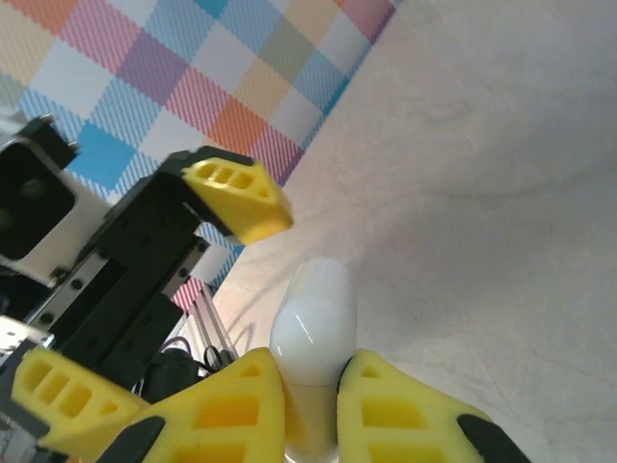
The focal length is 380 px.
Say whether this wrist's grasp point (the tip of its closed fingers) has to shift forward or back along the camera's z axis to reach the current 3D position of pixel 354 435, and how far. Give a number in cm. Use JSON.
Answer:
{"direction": "back", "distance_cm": 3.5}

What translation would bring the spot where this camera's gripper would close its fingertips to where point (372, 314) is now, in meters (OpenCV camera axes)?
(0.077, 0.058, 0.339)

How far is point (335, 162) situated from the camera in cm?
63.6

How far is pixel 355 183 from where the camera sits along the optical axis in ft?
1.865

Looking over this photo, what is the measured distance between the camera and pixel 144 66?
625 mm

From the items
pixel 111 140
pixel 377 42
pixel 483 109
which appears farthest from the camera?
pixel 377 42

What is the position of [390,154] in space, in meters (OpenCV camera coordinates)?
(0.123, -0.110, 0.536)

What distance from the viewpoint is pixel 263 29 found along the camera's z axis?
0.686 meters

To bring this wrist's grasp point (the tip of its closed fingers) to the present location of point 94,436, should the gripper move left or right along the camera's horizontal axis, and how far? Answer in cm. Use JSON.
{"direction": "left", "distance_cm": 7.4}

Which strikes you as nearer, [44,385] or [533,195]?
[44,385]

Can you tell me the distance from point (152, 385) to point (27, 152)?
1.214ft

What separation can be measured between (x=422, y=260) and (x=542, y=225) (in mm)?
120

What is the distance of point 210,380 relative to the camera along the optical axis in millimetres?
75

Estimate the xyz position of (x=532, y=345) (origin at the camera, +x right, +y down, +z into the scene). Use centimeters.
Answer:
(18.0, 8.9, 29.6)

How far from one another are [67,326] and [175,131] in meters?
0.554

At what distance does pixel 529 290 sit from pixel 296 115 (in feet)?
1.879

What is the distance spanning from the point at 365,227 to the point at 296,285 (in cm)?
41.5

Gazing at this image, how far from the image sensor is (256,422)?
0.064 m

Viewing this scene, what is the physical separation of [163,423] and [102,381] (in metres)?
0.102

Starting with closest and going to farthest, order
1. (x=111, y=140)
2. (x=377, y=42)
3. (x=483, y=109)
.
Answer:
(x=483, y=109), (x=111, y=140), (x=377, y=42)

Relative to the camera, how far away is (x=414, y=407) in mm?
67

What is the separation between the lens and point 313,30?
2.380 ft

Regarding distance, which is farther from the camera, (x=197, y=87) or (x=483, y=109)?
(x=197, y=87)

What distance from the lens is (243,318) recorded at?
0.631 metres

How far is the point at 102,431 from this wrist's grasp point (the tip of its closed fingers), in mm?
87

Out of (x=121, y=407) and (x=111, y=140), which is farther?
(x=111, y=140)

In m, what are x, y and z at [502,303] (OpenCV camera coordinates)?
(0.173, 0.061, 0.328)
